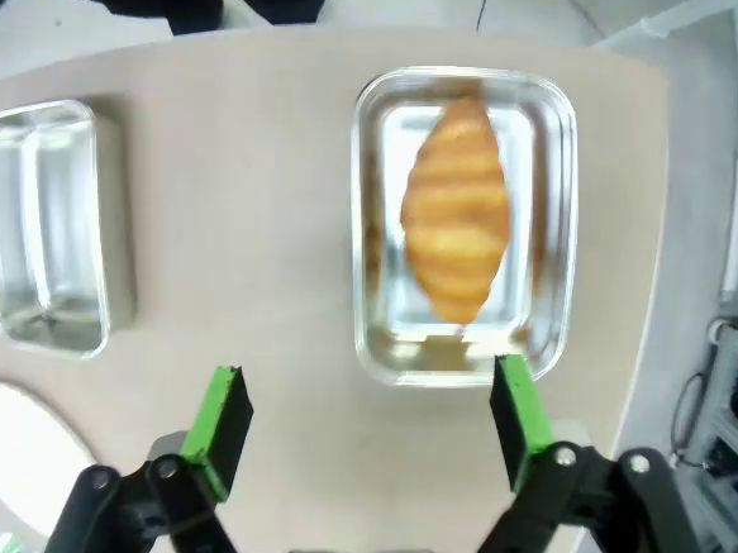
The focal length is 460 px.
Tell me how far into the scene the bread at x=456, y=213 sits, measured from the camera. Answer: 10.1 in.
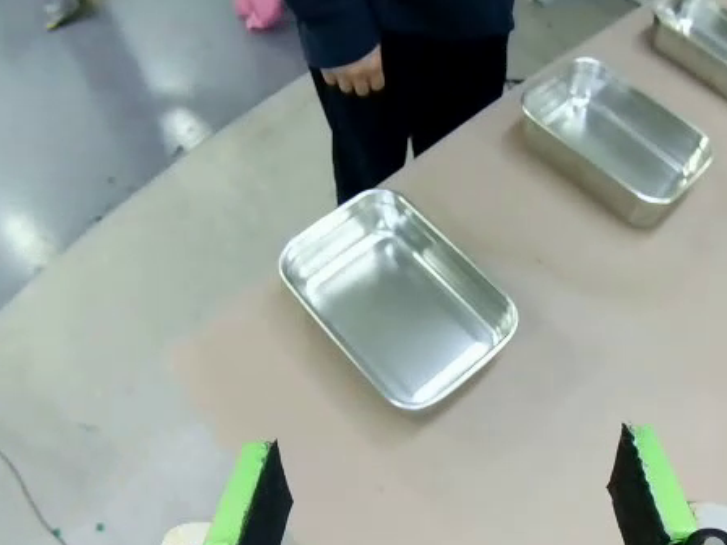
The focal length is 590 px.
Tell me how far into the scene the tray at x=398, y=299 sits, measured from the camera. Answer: 20.4 in.
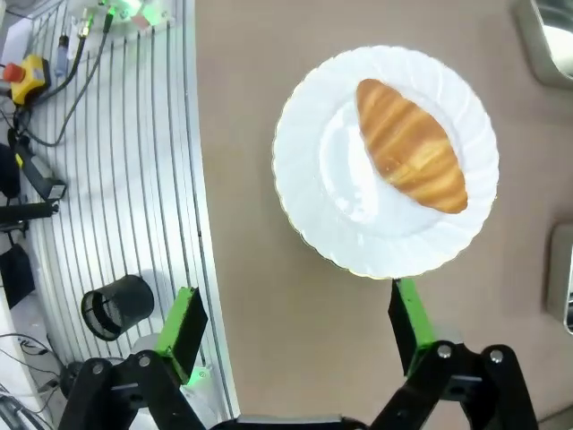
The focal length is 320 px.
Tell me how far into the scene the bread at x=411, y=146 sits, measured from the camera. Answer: 10.1 in.
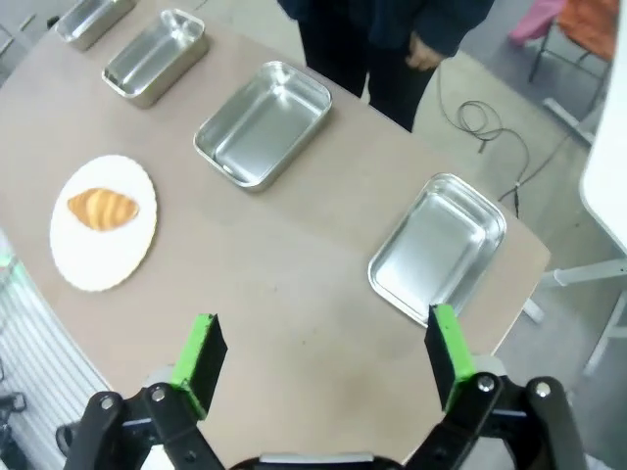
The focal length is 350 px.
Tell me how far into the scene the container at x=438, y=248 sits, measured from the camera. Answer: 18.7 in.
